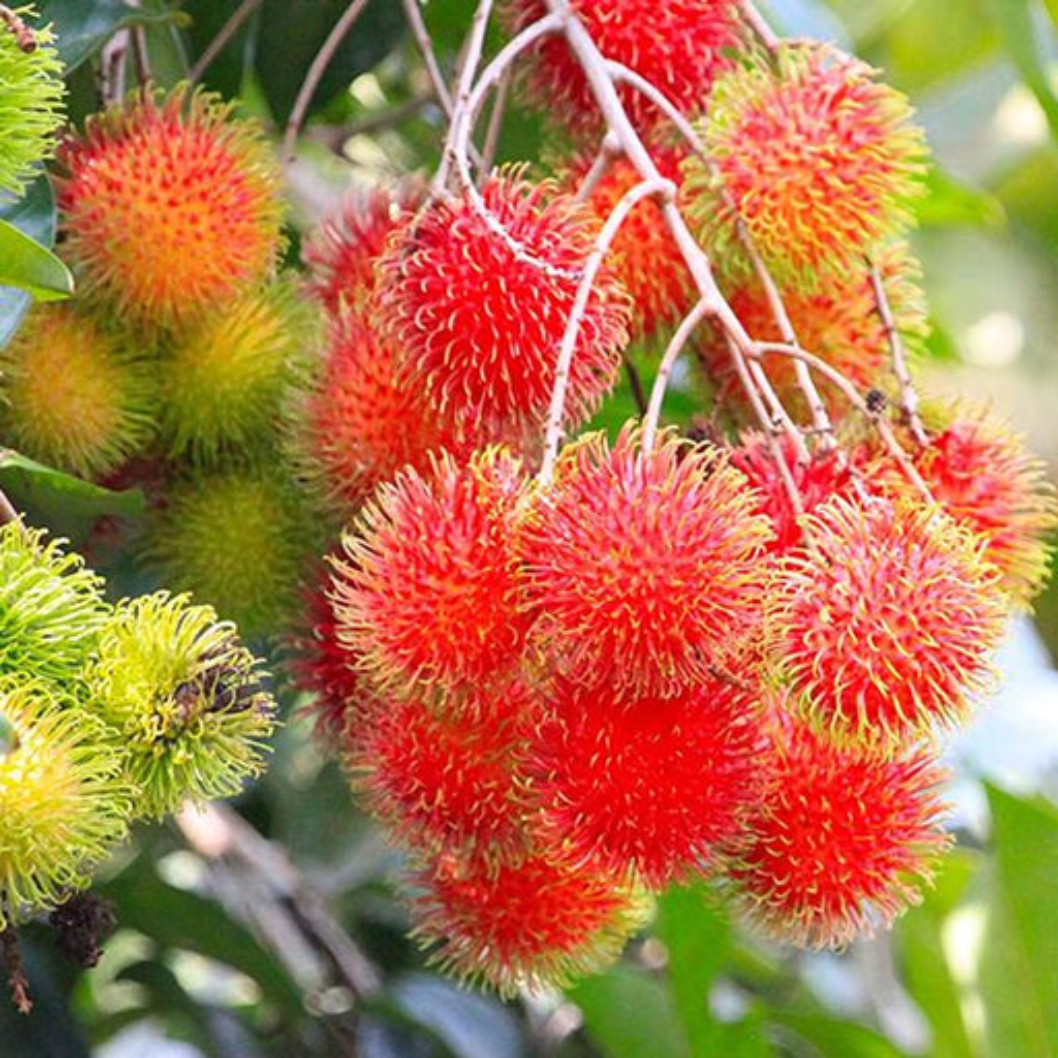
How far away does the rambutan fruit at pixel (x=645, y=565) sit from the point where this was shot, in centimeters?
70.1

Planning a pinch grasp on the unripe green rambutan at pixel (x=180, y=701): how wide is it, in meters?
0.045

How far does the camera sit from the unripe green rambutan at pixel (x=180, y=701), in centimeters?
67.9

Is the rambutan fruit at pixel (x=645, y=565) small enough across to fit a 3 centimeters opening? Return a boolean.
False

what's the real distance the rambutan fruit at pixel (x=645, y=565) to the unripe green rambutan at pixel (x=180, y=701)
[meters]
0.106

